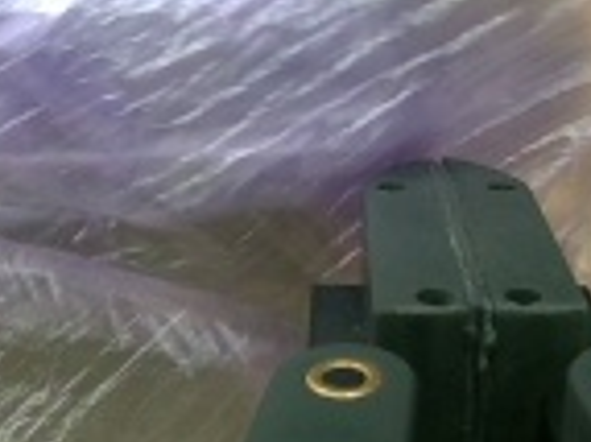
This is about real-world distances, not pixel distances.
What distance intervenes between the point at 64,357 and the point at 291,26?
52 mm

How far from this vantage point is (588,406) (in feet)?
0.234

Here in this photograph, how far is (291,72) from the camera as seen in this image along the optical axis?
0.118 meters

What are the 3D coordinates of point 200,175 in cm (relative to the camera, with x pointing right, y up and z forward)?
(-1.2, 0.6, 11.5)

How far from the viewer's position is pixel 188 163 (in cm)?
11.5

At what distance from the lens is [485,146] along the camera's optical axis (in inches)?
4.88

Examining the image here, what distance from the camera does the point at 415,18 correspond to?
0.392 ft

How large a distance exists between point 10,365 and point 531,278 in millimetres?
67

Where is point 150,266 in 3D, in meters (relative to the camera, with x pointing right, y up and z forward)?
(-0.018, -0.006, 0.117)

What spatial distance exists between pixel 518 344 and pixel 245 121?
50 millimetres

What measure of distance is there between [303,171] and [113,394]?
0.038 meters

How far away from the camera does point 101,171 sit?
0.379ft

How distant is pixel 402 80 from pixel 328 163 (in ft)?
0.049

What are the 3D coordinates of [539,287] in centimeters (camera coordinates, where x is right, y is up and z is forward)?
(2.4, -0.6, 8.6)

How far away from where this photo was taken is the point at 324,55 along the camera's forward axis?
0.390 ft

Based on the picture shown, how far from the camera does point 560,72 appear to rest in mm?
120

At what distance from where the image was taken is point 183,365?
11.6 centimetres
